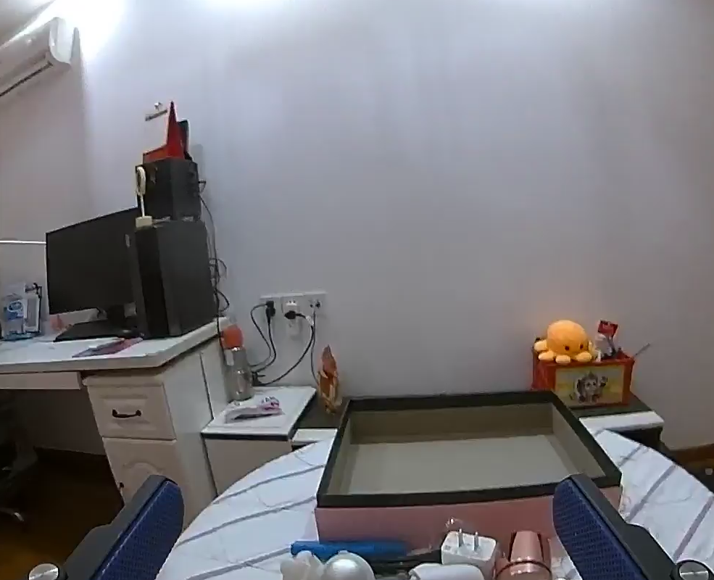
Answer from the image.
camera depth of point (282, 84):
1.5 m.
point (228, 433) depth from viewpoint:
1.3 m.
point (679, 201) depth (from camera):
1.4 m.
